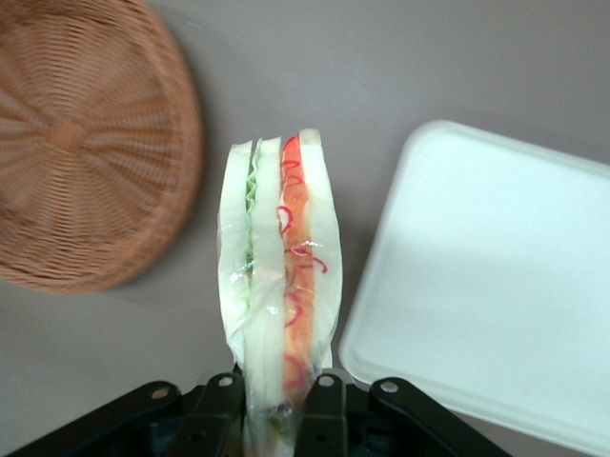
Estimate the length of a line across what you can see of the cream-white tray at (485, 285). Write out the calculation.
True size: about 27.2 cm
Edge pixels: (470, 414), (554, 152)
Size in pixels = sqrt((554 - 470)^2 + (414 - 152)^2) = 275 px
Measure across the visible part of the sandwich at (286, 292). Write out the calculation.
True size: about 4.7 cm
Edge pixels: (219, 294), (341, 291)
Size in pixels = sqrt((341 - 219)^2 + (294 - 291)^2) = 122 px
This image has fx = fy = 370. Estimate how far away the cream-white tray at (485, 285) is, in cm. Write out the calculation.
Depth = focal length * true size / size in pixels = 370 * 27.2 / 275 = 36.6 cm
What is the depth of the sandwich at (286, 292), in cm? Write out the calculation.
Depth = focal length * true size / size in pixels = 370 * 4.7 / 122 = 14.3 cm
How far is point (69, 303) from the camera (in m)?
0.412
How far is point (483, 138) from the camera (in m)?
0.330
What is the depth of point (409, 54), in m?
0.326
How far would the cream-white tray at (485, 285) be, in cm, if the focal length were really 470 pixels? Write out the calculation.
Depth = focal length * true size / size in pixels = 470 * 27.2 / 275 = 46.5 cm
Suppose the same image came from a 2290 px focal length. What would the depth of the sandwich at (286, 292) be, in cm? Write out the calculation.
Depth = focal length * true size / size in pixels = 2290 * 4.7 / 122 = 88.2 cm
